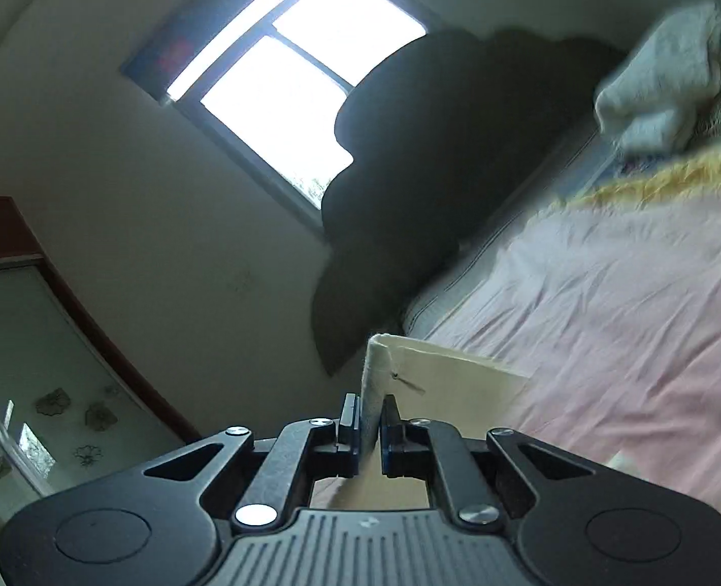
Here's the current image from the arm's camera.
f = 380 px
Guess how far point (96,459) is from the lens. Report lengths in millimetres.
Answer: 1157
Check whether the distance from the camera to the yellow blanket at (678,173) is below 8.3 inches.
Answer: No.
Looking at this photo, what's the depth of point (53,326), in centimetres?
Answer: 148.0
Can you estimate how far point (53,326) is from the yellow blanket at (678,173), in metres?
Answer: 2.332
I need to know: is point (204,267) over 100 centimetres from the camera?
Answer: Yes.
